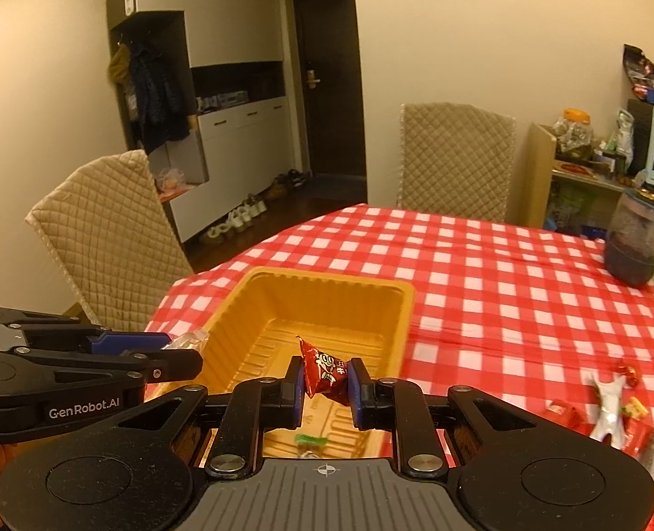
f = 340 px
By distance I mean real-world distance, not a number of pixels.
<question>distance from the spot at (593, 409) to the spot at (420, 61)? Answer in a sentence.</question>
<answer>Between the spot at (593, 409) and the spot at (420, 61), the distance is 137.6 centimeters.</answer>
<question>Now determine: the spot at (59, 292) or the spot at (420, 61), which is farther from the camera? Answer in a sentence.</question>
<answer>Seen from the camera, of the spot at (59, 292) and the spot at (420, 61) the further one is the spot at (59, 292).</answer>
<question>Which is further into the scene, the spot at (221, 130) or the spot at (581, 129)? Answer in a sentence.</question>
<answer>Between the spot at (221, 130) and the spot at (581, 129), the more distant from the lens is the spot at (221, 130).</answer>
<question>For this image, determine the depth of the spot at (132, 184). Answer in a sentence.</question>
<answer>Looking through the camera, the spot at (132, 184) is about 86.5 centimeters away.</answer>
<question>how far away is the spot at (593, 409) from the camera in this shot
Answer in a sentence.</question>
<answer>The z-distance from the camera to the spot at (593, 409) is 26.3 centimeters.</answer>
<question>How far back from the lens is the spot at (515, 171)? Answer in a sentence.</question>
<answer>In camera coordinates, the spot at (515, 171) has a depth of 122.6 centimeters.</answer>
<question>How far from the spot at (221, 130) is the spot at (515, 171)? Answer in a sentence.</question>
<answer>The direct distance between the spot at (515, 171) and the spot at (221, 130) works out to 198.4 centimeters.</answer>
